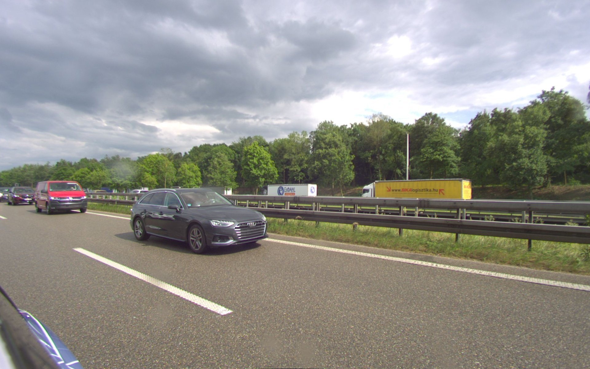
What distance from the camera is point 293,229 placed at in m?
9.41

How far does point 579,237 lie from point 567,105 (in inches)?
2062

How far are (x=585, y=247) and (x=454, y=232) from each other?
94.8 inches

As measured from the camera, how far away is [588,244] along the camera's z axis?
210 inches

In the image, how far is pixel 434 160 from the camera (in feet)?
172

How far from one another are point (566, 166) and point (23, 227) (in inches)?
2049

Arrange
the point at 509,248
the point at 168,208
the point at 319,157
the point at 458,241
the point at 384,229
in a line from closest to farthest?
the point at 509,248 → the point at 458,241 → the point at 168,208 → the point at 384,229 → the point at 319,157

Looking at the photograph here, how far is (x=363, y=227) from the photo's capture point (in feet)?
28.5

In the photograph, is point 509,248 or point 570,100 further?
point 570,100

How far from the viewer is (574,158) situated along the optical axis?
41577 mm

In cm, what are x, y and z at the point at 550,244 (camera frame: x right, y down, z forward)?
(542, 124, 638)

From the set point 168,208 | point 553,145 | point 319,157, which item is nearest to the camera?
point 168,208

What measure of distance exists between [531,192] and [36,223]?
5045 centimetres

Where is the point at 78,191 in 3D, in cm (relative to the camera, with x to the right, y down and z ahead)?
(-1312, 48, 1898)

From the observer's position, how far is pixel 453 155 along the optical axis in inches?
1989

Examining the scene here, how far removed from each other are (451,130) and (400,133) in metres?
12.1

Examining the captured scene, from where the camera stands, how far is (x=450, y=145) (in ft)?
167

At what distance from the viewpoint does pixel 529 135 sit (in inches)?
1502

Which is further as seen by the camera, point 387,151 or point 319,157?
point 387,151

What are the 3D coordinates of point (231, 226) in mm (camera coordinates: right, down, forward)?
(-1354, 960, 7005)

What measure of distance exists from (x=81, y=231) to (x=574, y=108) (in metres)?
57.3

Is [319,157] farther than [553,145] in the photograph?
Yes

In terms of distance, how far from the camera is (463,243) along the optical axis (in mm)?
7048
